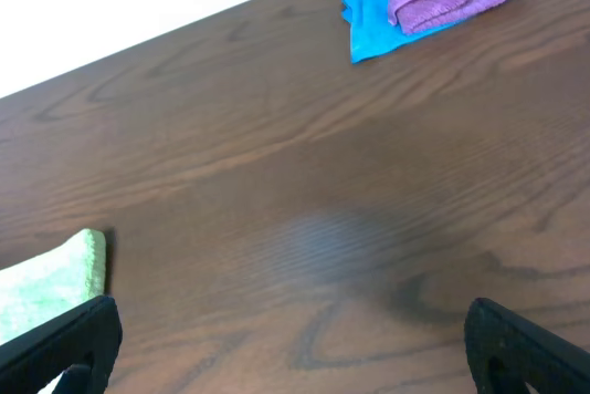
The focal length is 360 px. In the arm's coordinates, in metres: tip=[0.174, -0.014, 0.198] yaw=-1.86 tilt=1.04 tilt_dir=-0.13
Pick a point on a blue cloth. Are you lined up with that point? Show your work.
Blue cloth: pixel (377, 38)
Going straight down, the gripper lands: below the image
Gap right in the image ≈ 0.063 m
Gap up in the image ≈ 0.390 m
Image right, in the arm's axes = (cos(yaw), sin(yaw)) = (cos(-1.86), sin(-1.86)) = (-0.285, -0.958)
Image up, in the arm's axes = (-sin(yaw), cos(yaw)) = (0.958, -0.285)
Move = gap right · image right + gap up · image up = 0.063 · (-0.285, -0.958) + 0.390 · (0.958, -0.285) = (0.356, -0.172) m
New position = tip + move = (0.174, -0.014) + (0.356, -0.172) = (0.530, -0.186) m
Distance to move = √(0.356² + (-0.172)²) = 0.395 m
Lined up (within 0.02 m)? 0.395 ≥ 0.02, so no
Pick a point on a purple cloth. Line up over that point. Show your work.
Purple cloth: pixel (421, 12)
Going straight down, the gripper lands: below the image
Gap right in the image ≈ 0.118 m
Gap up in the image ≈ 0.398 m
Image right, in the arm's axes = (cos(yaw), sin(yaw)) = (cos(-1.86), sin(-1.86)) = (-0.285, -0.958)
Image up, in the arm's axes = (-sin(yaw), cos(yaw)) = (0.958, -0.285)
Move = gap right · image right + gap up · image up = 0.118 · (-0.285, -0.958) + 0.398 · (0.958, -0.285) = (0.348, -0.226) m
New position = tip + move = (0.174, -0.014) + (0.348, -0.226) = (0.522, -0.240) m
Distance to move = √(0.348² + (-0.226)²) = 0.415 m
Lined up before moving (within 0.02 m)? 0.415 ≥ 0.02, so no
